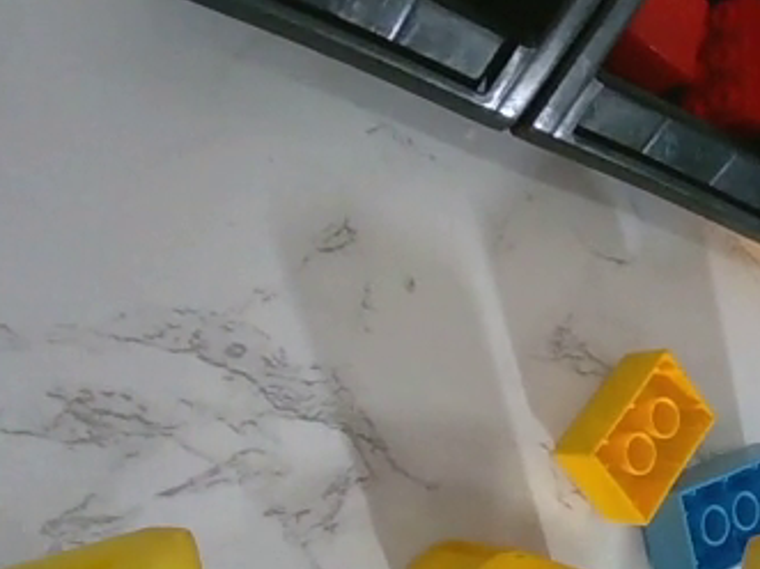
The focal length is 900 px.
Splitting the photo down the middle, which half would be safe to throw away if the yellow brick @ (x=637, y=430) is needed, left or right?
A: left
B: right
A: left

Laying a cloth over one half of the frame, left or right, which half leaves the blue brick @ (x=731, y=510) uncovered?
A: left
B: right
A: left

